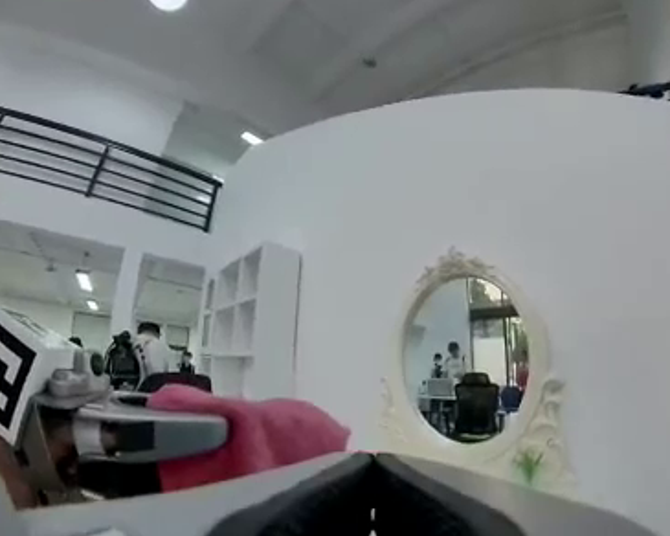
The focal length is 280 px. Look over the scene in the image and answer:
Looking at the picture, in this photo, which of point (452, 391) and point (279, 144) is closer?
point (452, 391)

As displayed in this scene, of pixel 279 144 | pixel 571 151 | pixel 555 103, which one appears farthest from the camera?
pixel 279 144

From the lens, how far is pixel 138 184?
3.257 m

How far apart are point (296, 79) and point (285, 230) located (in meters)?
4.090

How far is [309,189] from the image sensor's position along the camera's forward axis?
76.13 inches

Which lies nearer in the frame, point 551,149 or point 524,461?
point 524,461

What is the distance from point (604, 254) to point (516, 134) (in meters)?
0.586

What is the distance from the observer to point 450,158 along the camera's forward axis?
112.5 centimetres

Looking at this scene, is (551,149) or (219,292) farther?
(219,292)

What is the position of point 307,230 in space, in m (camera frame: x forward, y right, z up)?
(1.800, -0.177, 0.242)

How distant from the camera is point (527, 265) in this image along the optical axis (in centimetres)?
77.2

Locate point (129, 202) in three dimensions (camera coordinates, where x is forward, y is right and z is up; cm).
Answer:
(315.3, -256.4, 87.3)

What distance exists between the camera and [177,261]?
3251 mm

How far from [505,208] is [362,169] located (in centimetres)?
87.9

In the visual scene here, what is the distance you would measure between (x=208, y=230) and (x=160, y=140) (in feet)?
5.183

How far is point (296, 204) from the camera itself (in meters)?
2.017

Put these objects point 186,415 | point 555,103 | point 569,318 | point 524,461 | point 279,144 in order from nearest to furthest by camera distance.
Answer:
point 186,415, point 524,461, point 569,318, point 555,103, point 279,144

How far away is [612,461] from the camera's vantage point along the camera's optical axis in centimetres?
40.8

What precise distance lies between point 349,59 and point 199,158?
297.5 centimetres

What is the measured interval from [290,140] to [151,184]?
209.0cm

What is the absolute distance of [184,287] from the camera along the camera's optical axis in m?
3.945

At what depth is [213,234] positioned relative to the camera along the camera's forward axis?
11.242 ft

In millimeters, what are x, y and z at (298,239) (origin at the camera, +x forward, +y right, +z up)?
(1857, -243, 190)
